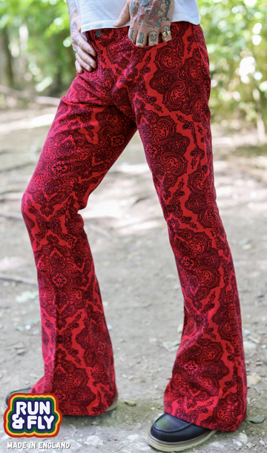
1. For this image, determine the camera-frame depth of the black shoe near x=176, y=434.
1.8 metres.
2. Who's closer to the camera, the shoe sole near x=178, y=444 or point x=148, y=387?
The shoe sole near x=178, y=444.
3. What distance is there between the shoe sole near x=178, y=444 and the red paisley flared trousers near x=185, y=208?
0.6 metres.
